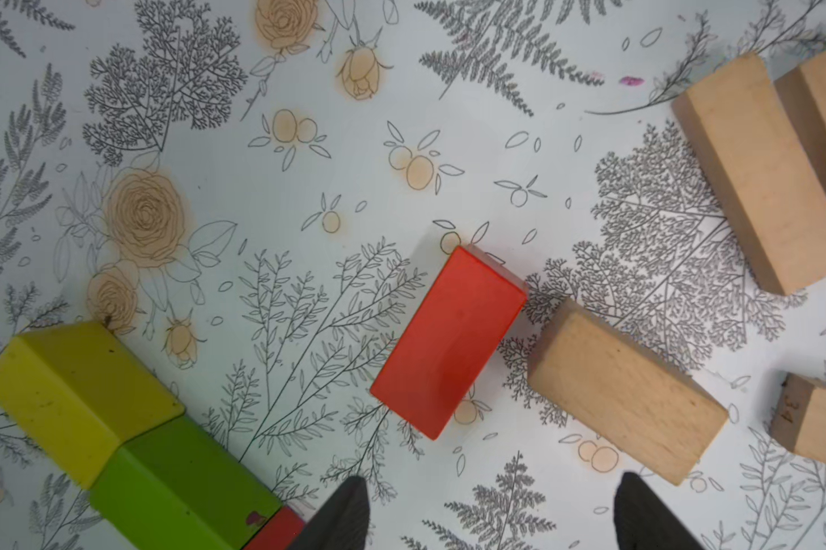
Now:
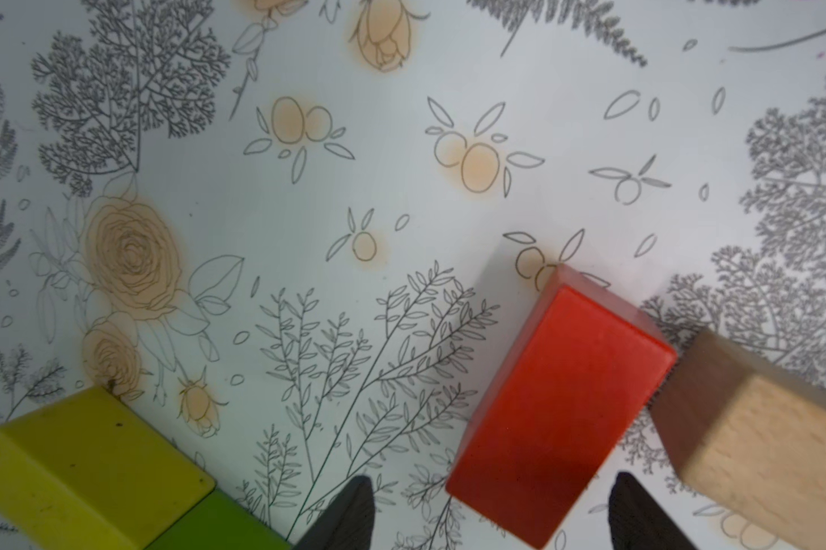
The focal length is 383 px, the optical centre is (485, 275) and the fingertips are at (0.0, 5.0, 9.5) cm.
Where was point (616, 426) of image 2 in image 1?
[487, 346]
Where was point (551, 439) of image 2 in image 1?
[444, 356]
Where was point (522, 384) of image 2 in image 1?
[426, 315]
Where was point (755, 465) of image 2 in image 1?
[573, 374]
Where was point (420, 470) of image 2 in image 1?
[357, 402]
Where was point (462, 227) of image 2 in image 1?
[403, 213]
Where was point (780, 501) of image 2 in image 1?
[589, 400]
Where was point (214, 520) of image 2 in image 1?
[182, 436]
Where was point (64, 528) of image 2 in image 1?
[58, 421]
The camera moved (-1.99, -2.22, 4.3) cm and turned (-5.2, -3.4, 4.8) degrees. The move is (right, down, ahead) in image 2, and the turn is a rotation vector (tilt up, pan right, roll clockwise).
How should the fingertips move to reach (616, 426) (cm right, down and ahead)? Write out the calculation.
Match in image 1: (487, 346)
Lens distortion: small
With the camera's turn undone = (487, 346) rotated by (5.2, 3.4, -4.8) degrees = (514, 309)
Shift in y = 309 - 426 = -117 px
Pixels from centre = 309 - 275 = 34 px
Depth = (focal length * move down - pixels from centre * move ahead) / shift = (383 * (-2.22) - 34 * 4.3) / (-117) = (-850.26 - 146.2) / (-117) = -996.46 / (-117) = 8.5 cm
Right of the camera: about 2.9 cm
Down from the camera: about 3.1 cm
From the fingertips = (right, down, depth) - fingertips = (2.9, 3.1, 8.5) - (0.0, 5.0, 9.5) = (2.9, -1.9, -1.0) cm
Between the fingers? no
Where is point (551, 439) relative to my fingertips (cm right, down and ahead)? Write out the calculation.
Match in image 1: (444, 356)
Lens distortion: small
With the camera's turn undone = (444, 356) rotated by (5.2, 3.4, -4.8) degrees = (473, 322)
Shift in y = 322 - 439 = -117 px
Pixels from centre = 322 - 275 = 47 px
Depth = (focal length * move down - pixels from centre * move ahead) / shift = (383 * (-2.22) - 47 * 4.3) / (-117) = (-850.26 - 202.1) / (-117) = -1052.36 / (-117) = 9.0 cm
Right of the camera: about 1.6 cm
Down from the camera: about 3.6 cm
From the fingertips = (right, down, depth) - fingertips = (1.6, 3.6, 9.0) - (0.0, 5.0, 9.5) = (1.6, -1.4, -0.5) cm
Between the fingers? maybe
